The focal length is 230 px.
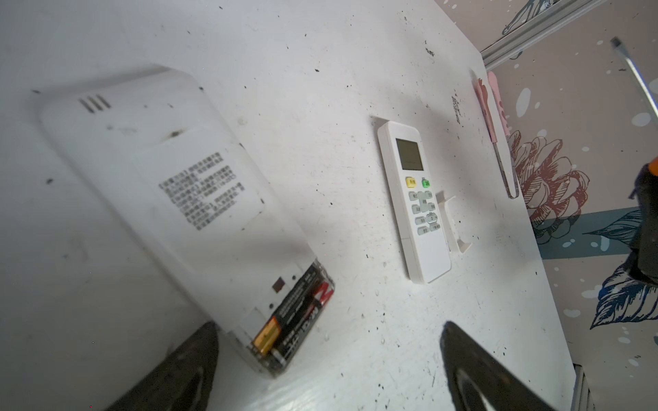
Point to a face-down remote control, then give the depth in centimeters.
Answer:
(170,178), 8.8 centimeters

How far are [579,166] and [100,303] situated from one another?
0.78m

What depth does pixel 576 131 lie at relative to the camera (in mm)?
517

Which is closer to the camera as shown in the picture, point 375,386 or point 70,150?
point 70,150

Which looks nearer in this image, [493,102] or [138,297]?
[138,297]

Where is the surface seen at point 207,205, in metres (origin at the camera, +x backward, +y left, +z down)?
(-0.094, 0.049, 0.002)

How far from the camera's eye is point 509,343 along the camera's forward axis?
0.29 m

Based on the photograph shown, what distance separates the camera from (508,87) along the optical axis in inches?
24.21

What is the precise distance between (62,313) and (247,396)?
2.95 inches

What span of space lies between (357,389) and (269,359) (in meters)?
0.07

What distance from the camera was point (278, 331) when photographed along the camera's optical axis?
0.349 ft

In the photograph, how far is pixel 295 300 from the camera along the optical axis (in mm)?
114

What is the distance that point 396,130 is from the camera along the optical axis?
0.21 meters

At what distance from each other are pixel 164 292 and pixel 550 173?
75.9 cm

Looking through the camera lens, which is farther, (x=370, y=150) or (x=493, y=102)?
(x=493, y=102)

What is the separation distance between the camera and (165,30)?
0.377ft

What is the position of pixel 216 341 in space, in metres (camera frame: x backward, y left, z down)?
(-0.094, 0.045, 0.054)

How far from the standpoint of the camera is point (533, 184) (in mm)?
575
